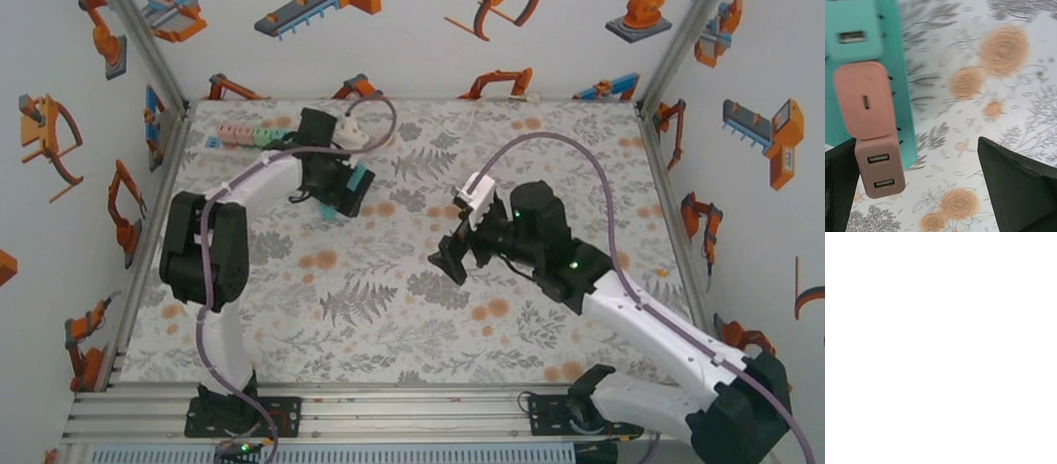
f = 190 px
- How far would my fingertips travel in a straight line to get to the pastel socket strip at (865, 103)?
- 66 mm
